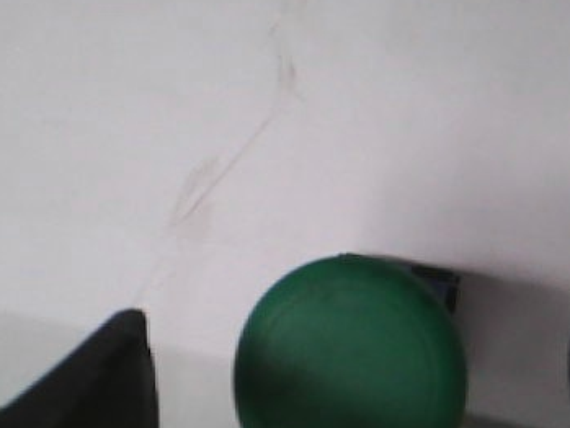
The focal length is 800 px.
sideways alignment to the green button seen at x=350, y=355 (cm) = left by 0.4
the green button seen at x=350, y=355 approach depth from the fingertips (cm) = 1.3
